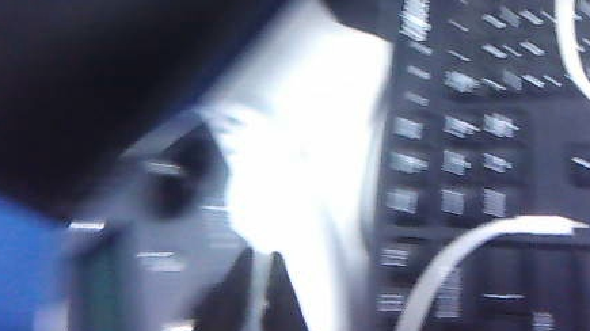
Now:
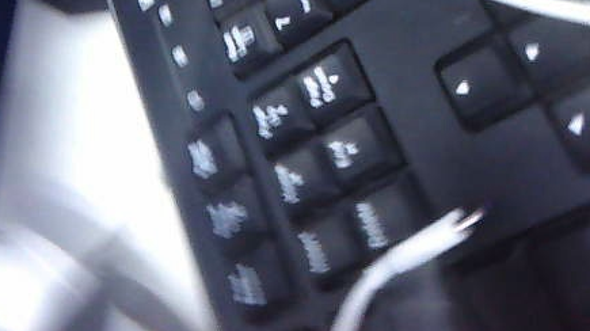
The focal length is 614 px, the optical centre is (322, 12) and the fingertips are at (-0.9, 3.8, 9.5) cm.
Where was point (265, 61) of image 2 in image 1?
[472, 99]
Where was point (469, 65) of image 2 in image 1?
out of view
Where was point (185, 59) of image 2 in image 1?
[424, 75]
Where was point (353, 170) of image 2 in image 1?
[502, 175]
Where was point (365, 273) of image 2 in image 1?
[484, 225]
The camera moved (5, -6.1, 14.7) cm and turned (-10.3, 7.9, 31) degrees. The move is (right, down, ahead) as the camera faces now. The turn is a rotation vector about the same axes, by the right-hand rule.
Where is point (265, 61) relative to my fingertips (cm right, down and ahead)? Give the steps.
In image 1: (472, 99)
Lens distortion: small
Corrected for the turn = (472, 99) rotated by (10.3, -7.9, -31) degrees = (382, -73)
Parallax in y = -73 - 61 = -134 px
Pixels from centre = -73 - 12 = -85 px
Depth = (focal length * move down - pixels from centre * move ahead) / parallax = (614 * (-6.1) - (-85) * 14.7) / (-134) = (-3745.4 - (-1249.5)) / (-134) = -2495.9 / (-134) = 18.6 cm
Right of the camera = (x - centre x) * depth / focal length = (265 - 322) * 18.6 / 614 = -1.7 cm
Down from the camera = (y - centre y) * depth / focal length = (61 - 12) * 18.6 / 614 = 1.5 cm
From the fingertips = (right, down, depth) - fingertips = (-1.7, 1.5, 18.6) - (-0.9, 3.8, 9.5) = (-0.8, -2.3, 9.1) cm
Between the fingers? no
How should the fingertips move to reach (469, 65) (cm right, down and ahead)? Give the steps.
In image 1: out of view, so can't triangulate
Estimated depth ≈ 15.2 cm
Right of the camera = (x - centre x) * depth / focal length = (469 - 322) * 15.2 / 614 = 3.6 cm
Down from the camera = (y - centre y) * depth / focal length = (65 - 12) * 15.2 / 614 = 1.3 cm
From the fingertips = (right, down, depth) - fingertips = (3.6, 1.3, 15.2) - (-0.9, 3.8, 9.5) = (4.5, -2.5, 5.7) cm
Between the fingers? no
